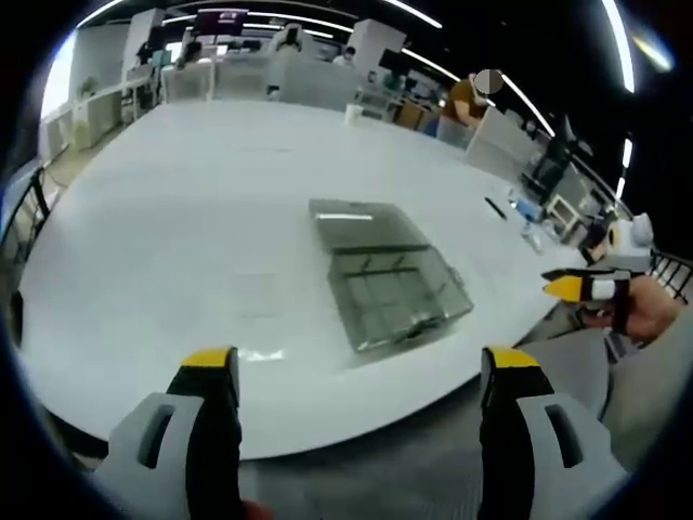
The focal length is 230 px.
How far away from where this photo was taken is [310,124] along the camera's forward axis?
72.4cm

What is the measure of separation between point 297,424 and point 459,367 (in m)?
0.210

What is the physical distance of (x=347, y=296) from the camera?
0.248 m

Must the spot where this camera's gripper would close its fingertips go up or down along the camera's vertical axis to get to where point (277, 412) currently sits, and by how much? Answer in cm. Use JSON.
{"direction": "down", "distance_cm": 9.6}

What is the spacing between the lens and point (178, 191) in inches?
12.11

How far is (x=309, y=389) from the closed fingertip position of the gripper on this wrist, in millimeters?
114

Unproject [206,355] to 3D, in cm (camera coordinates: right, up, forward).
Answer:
(-6.7, -4.7, 7.9)

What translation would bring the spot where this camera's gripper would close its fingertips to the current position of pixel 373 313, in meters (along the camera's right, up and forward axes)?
(0.023, -0.025, 0.151)

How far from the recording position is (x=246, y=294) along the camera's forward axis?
23.8cm

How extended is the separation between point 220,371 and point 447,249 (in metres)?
0.427

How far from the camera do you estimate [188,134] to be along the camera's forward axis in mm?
459

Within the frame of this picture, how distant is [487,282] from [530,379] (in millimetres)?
386

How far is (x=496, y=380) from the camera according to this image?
7.1 cm

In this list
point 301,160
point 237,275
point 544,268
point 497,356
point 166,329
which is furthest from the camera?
point 544,268

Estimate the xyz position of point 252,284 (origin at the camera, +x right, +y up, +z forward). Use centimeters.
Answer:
(-12.2, -3.8, 25.0)

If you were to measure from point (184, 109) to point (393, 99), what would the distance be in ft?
8.513

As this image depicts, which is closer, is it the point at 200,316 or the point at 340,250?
the point at 200,316

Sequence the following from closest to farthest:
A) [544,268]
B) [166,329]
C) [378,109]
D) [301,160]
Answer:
[166,329] < [301,160] < [544,268] < [378,109]

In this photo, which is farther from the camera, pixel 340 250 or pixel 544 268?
pixel 544 268

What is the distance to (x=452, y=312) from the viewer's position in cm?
29.7

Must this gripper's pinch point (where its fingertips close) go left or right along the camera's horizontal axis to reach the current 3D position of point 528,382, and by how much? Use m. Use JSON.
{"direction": "right", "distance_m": 0.072}

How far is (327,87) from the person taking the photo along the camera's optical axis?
40.48 inches

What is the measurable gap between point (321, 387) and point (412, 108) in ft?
14.979

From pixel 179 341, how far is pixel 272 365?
10.4 centimetres

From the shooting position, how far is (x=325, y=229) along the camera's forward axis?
0.319 metres

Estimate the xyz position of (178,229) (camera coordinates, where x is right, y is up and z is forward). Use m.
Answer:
(-0.259, 0.033, 0.259)
